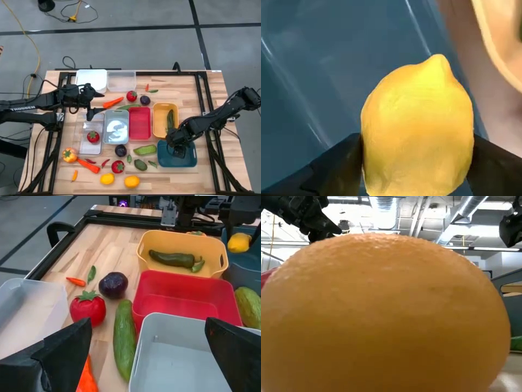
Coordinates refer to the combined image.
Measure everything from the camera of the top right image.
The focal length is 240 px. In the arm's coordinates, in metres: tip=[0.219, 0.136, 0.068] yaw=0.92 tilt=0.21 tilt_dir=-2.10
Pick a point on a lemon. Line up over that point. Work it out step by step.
Lemon: pixel (417, 140)
Going straight down, the gripper lands at: (413, 144)
Error right in the picture ≈ 0.003 m
Error up in the picture ≈ 0.015 m
Picture right, in the arm's axes = (cos(yaw), sin(yaw)) = (cos(0.92), sin(0.92)) = (0.606, 0.796)
Picture up, in the arm's axes = (-sin(yaw), cos(yaw)) = (-0.796, 0.606)
Move = error right × picture right + error up × picture up = 0.003 × (0.606, 0.796) + 0.015 × (-0.796, 0.606) = (-0.010, 0.011) m
New position = tip + move = (0.219, 0.136) + (-0.010, 0.011) = (0.209, 0.147) m
Distance to move = √((-0.010)² + 0.011²) = 0.015 m
Lined up to begin with (within 0.02 m)? 0.015 < 0.02, so yes
